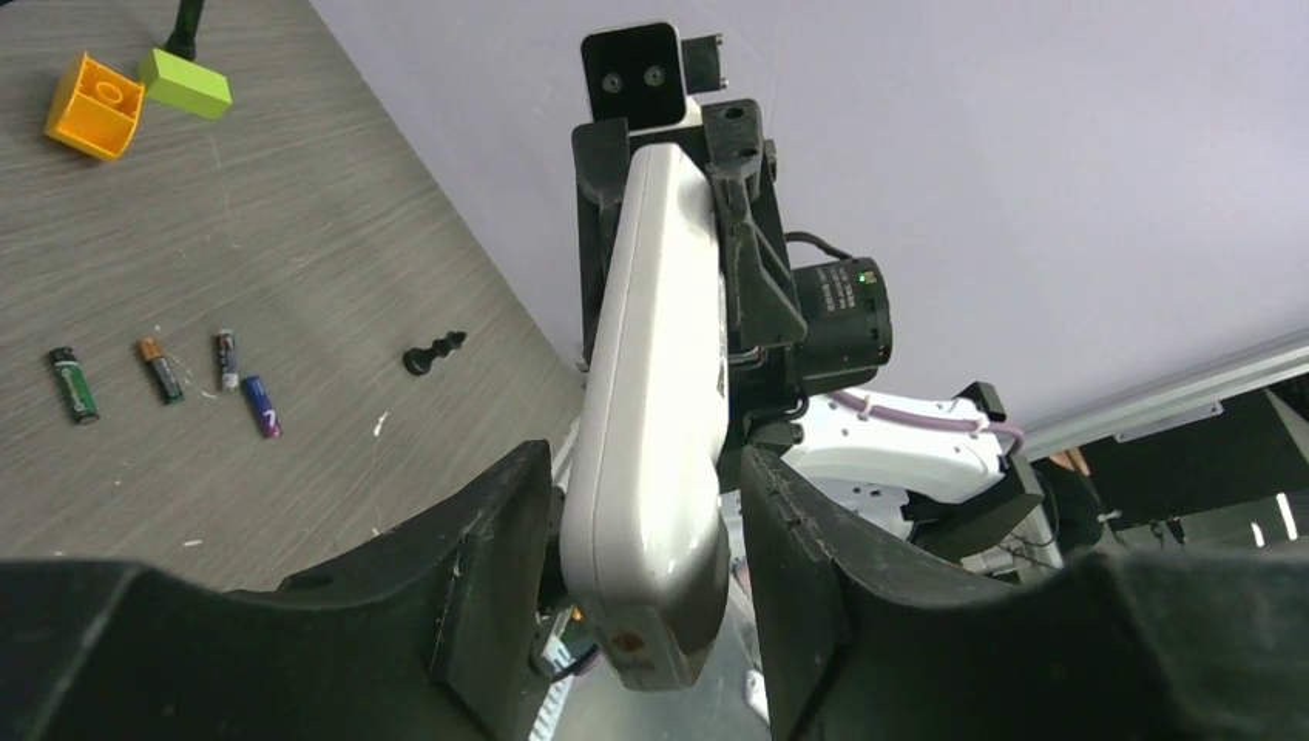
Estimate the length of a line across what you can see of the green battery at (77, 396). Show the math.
Actual size ~ 4.6 cm
Endpoints: (59, 347), (87, 424)
Size in the image = sqrt((87 - 59)**2 + (424 - 347)**2) = 82 px
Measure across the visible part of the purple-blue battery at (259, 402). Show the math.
Actual size ~ 4.3 cm
Endpoints: (248, 377), (274, 435)
Size in the image = sqrt((274 - 248)**2 + (435 - 377)**2) = 64 px
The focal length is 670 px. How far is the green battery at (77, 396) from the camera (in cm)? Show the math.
Distance = focal length * actual size / size in the image = 670 * 4.6 / 82 = 37.6 cm
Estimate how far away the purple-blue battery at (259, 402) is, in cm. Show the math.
Distance = focal length * actual size / size in the image = 670 * 4.3 / 64 = 45.0 cm
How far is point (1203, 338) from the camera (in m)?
0.694
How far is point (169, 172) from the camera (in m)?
0.462
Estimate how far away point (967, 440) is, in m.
0.444
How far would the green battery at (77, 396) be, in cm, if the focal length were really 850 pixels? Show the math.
Distance = focal length * actual size / size in the image = 850 * 4.6 / 82 = 47.7 cm
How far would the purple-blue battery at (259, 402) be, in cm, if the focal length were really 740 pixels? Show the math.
Distance = focal length * actual size / size in the image = 740 * 4.3 / 64 = 49.7 cm
